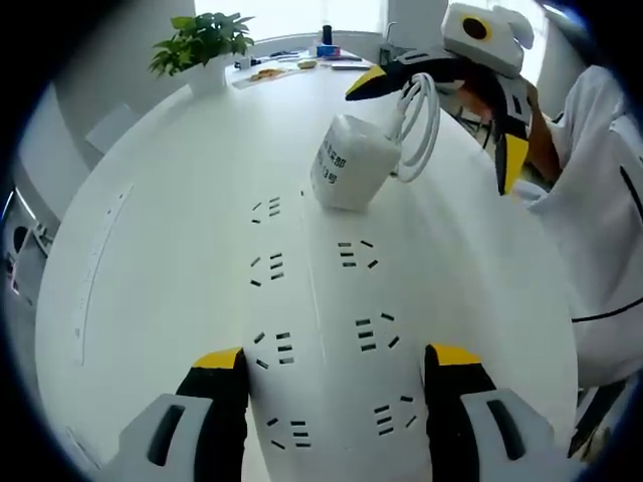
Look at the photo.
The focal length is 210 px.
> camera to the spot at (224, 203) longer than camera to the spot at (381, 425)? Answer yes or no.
Yes
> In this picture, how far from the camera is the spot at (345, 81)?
~39.1 centimetres
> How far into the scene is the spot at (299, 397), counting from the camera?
~7.7 centimetres
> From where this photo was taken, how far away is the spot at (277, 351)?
~9.0 centimetres
